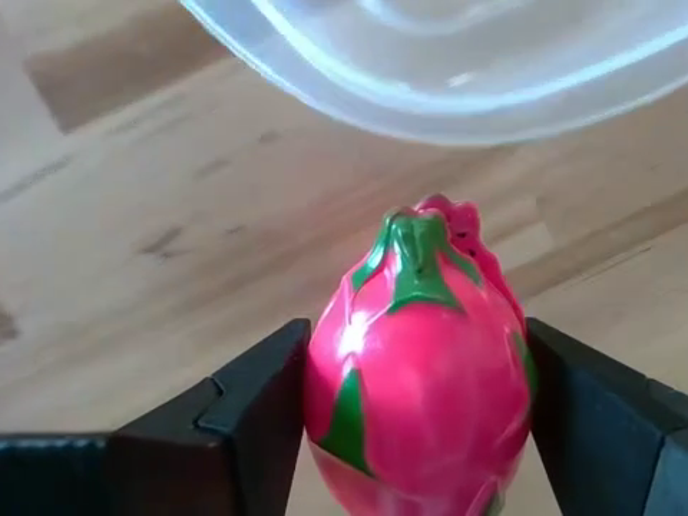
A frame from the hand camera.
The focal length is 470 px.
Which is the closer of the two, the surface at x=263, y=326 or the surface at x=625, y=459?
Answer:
surface at x=625, y=459
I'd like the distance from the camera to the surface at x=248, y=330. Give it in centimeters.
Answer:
14
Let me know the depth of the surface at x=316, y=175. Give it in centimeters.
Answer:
14
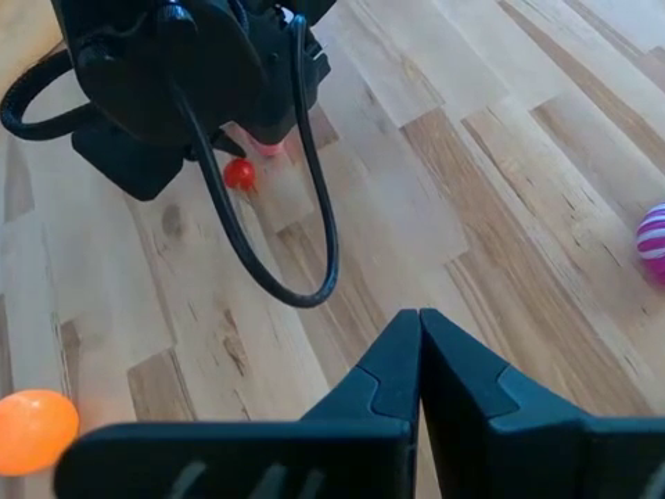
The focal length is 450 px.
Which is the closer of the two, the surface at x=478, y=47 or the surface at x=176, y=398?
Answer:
surface at x=176, y=398
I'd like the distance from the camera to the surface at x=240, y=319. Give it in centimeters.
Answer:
34
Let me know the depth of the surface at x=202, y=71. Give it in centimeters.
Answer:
19
